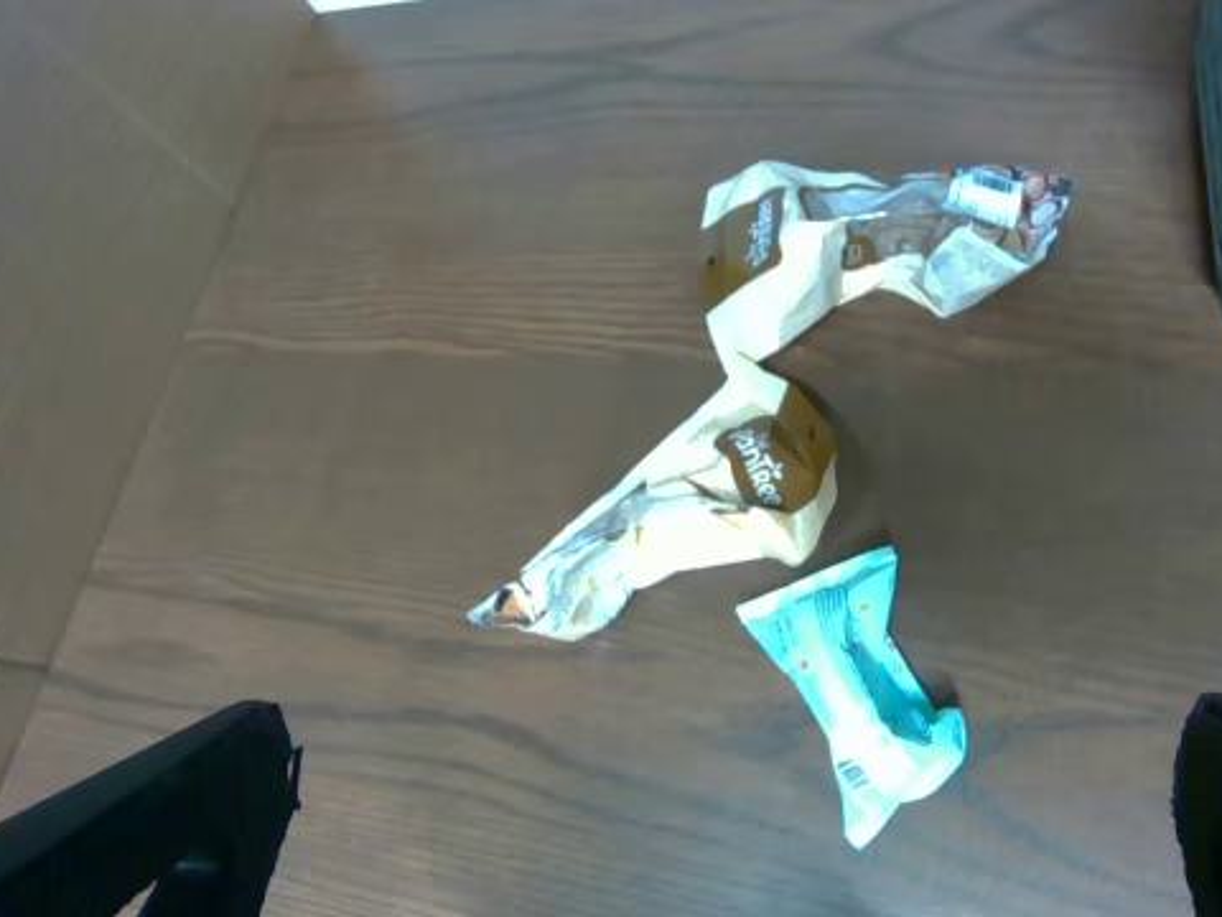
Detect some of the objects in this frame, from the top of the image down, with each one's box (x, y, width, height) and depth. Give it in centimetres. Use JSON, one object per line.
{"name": "white brown wrapper", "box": [700, 160, 372, 202], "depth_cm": 47.1}
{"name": "white brown wrapper", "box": [468, 359, 367, 280], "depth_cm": 43.7}
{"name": "light blue wrapper", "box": [736, 548, 231, 300], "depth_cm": 39.2}

